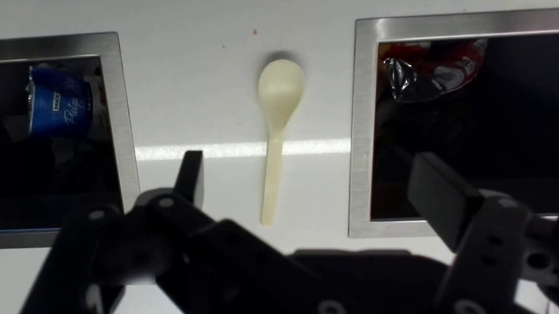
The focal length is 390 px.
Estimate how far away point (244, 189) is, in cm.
33.0
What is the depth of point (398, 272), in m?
0.09
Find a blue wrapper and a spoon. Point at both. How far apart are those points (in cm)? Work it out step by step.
Blue wrapper: pixel (60, 92), depth ≈ 53.4 cm
Spoon: pixel (283, 76), depth ≈ 30.2 cm
Difference across the image ≈ 27.8 cm
Depth difference = 53.4 − 30.2 = 23.2 cm
Total distance = √(difference across the image² + depth difference²) = √(27.8² + 23.2²) = 36.2 cm
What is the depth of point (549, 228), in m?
0.11
